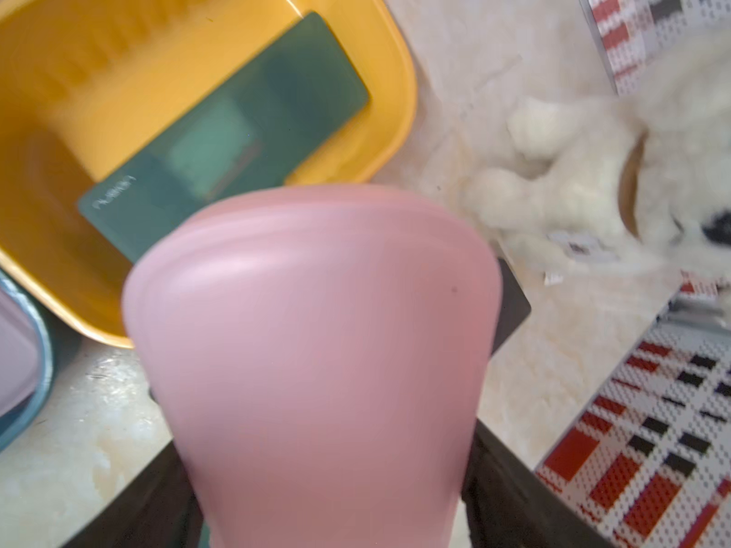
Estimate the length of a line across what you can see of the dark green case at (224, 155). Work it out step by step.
Actual size ~ 19.8 cm
Opposite edges: (114, 245), (347, 57)
Size in the image = sqrt((347 - 114)**2 + (245 - 57)**2) = 299 px
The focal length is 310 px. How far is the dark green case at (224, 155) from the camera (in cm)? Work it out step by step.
Distance from the camera = focal length * actual size / size in the image = 310 * 19.8 / 299 = 20.5 cm
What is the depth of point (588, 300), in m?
0.363
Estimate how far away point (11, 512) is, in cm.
20.8
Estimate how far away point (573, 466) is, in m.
0.405
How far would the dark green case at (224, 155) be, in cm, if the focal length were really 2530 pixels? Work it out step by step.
Distance from the camera = focal length * actual size / size in the image = 2530 * 19.8 / 299 = 167.5 cm
